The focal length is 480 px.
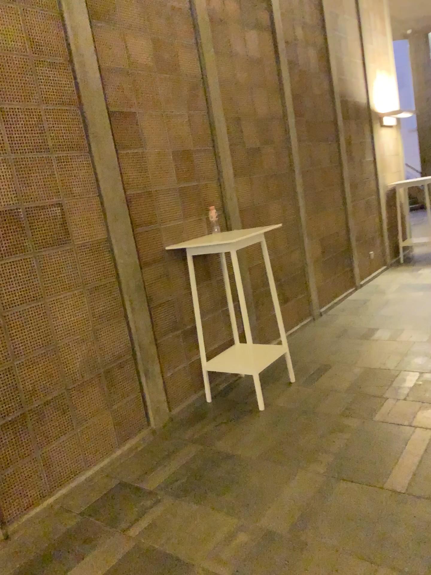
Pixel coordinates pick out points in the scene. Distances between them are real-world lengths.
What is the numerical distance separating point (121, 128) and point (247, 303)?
1.79 meters

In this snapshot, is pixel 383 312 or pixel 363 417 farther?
pixel 383 312

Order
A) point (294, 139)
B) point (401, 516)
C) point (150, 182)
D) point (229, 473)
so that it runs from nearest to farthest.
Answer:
1. point (401, 516)
2. point (229, 473)
3. point (150, 182)
4. point (294, 139)

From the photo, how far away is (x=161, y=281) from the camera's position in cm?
326

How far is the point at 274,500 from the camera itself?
2.29 meters

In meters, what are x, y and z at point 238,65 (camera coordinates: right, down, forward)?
(0.20, -1.87, 4.14)

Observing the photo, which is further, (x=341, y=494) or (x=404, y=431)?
(x=404, y=431)

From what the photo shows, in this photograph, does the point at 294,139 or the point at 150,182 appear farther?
the point at 294,139

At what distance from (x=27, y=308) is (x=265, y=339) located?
235cm

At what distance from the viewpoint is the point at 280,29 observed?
476 centimetres

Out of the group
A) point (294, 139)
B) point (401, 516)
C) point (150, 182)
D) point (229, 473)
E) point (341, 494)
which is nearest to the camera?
point (401, 516)

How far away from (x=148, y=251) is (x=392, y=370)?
196 cm

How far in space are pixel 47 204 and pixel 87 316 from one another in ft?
2.20

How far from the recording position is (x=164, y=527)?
2230mm

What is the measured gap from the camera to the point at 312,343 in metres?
4.31

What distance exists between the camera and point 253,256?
13.3 ft

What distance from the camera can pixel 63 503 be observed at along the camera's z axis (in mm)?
2543

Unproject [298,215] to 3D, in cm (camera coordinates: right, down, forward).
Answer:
(84, -65, 478)

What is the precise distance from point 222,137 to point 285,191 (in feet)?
3.43

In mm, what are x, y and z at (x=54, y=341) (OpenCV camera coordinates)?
(-866, 325, 2580)

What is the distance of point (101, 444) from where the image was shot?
2.82 metres

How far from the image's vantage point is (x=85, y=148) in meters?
2.79

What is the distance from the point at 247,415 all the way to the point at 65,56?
2.47 meters
